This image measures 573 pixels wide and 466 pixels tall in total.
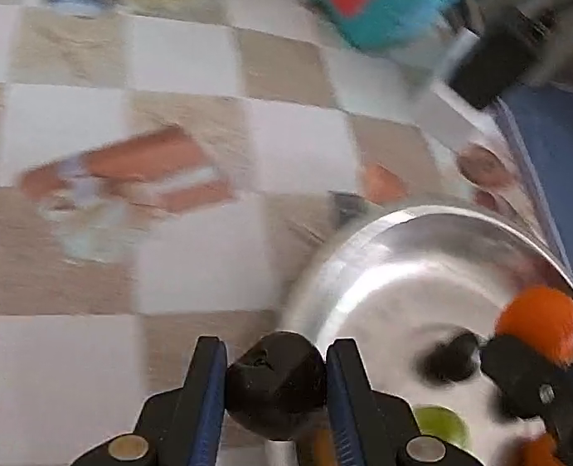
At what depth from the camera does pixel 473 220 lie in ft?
0.890

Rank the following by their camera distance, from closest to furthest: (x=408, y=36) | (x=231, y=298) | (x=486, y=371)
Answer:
(x=486, y=371)
(x=231, y=298)
(x=408, y=36)

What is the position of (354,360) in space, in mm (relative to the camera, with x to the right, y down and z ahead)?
(15, 28, 111)

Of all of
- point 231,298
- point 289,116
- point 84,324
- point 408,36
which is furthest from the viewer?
point 408,36

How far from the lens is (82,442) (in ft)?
0.579

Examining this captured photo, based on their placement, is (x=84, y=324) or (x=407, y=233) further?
(x=407, y=233)

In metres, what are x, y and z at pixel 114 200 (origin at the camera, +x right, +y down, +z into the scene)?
(-0.080, -0.015, 0.227)

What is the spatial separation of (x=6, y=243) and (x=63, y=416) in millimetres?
78

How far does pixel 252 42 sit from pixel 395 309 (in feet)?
0.608

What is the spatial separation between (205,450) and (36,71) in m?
0.228

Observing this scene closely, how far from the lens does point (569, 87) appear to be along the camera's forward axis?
0.490 meters

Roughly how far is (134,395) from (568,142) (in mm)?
432

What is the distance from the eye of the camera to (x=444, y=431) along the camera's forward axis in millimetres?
200

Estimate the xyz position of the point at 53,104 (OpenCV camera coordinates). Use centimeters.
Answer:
(-11.8, -6.5, 23.4)

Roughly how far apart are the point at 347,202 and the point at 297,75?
9.3 cm

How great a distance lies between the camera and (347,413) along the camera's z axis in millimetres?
96

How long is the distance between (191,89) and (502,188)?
0.228 m

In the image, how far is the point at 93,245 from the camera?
0.701ft

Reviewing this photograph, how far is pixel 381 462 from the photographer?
79 millimetres

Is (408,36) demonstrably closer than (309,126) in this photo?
No

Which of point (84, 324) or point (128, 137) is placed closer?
point (84, 324)

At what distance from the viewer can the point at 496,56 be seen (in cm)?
29.0

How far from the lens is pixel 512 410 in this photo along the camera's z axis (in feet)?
0.848
